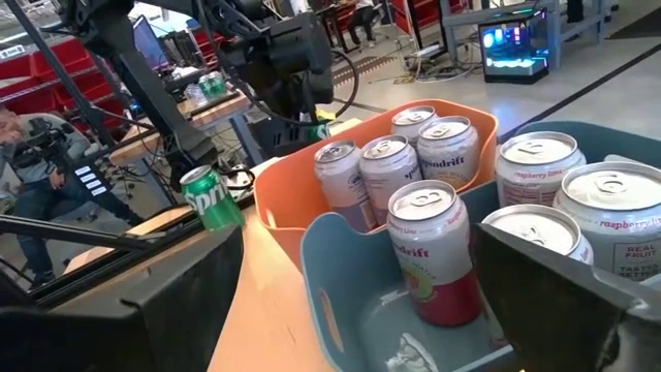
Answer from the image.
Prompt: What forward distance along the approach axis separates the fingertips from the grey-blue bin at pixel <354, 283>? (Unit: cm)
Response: 17.6 cm

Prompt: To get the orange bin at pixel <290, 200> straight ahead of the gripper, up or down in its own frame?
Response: down

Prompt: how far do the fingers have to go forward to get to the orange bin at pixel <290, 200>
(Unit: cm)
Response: 33.5 cm

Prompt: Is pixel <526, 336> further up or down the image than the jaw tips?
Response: down

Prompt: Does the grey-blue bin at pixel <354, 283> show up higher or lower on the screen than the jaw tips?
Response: lower

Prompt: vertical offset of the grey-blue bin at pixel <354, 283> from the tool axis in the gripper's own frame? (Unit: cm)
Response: 14.7 cm down

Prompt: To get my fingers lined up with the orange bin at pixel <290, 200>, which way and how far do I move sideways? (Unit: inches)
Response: 2.6 in to the left

